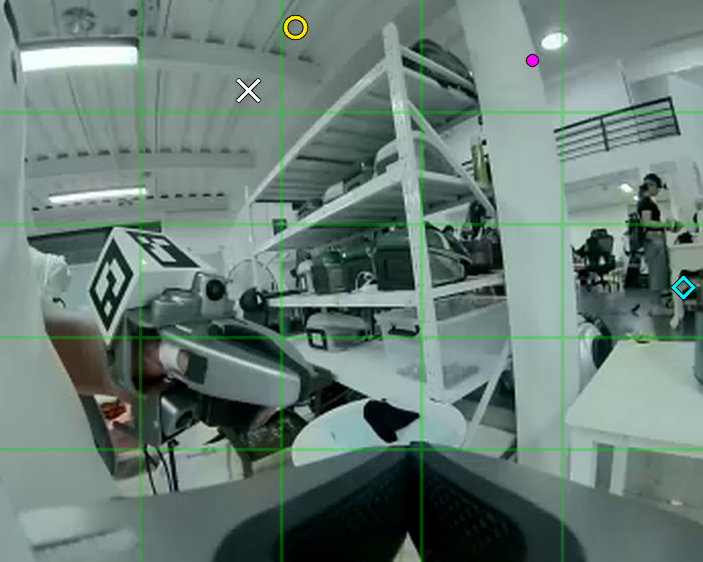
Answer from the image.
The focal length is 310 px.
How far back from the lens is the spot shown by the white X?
2.64 m.
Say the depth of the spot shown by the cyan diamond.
1.79 m.
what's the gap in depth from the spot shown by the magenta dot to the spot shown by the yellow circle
0.79 m.
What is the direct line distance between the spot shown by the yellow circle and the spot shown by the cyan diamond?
3.82 m.
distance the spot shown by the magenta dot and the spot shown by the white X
2.45 m.
